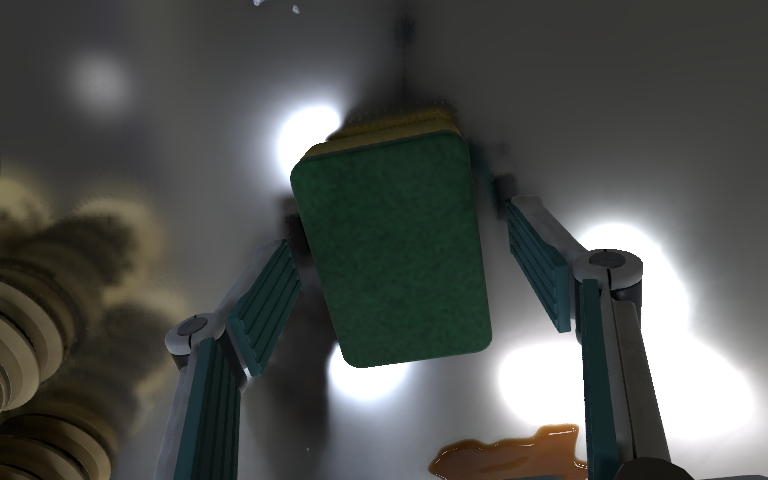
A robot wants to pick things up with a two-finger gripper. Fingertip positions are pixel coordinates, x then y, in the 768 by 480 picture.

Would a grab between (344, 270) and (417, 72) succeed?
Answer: No

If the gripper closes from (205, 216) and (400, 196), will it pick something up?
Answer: No

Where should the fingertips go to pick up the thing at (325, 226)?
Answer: [[303, 255], [499, 222]]

